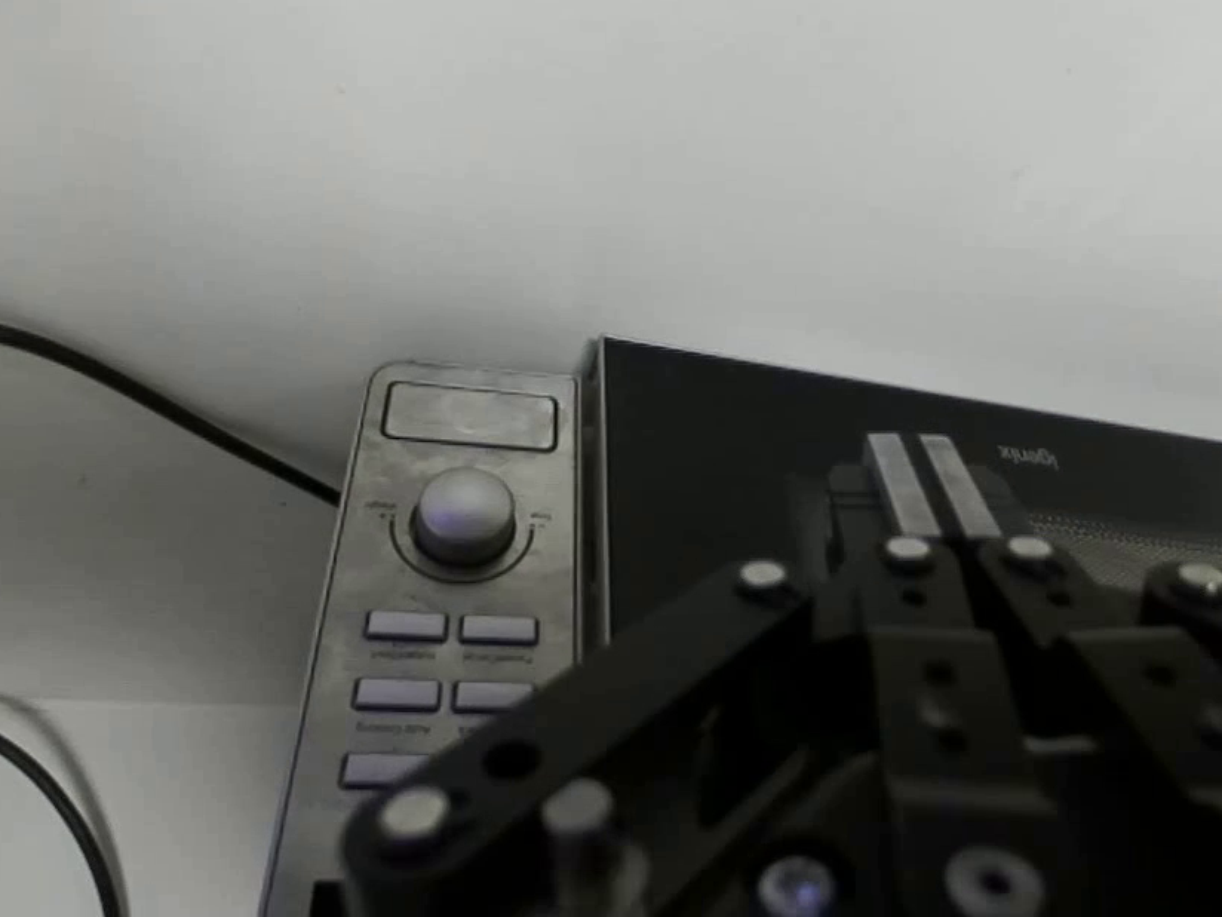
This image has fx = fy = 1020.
Compute the depth of the pale round knob at (x=464, y=506) in camera coordinates. Tell me briefly.
Answer:
Looks like 322mm.
Ignore everything else; how wide is the pale round knob at (x=464, y=506)? Tell me briefly.
Answer:
31mm or so.
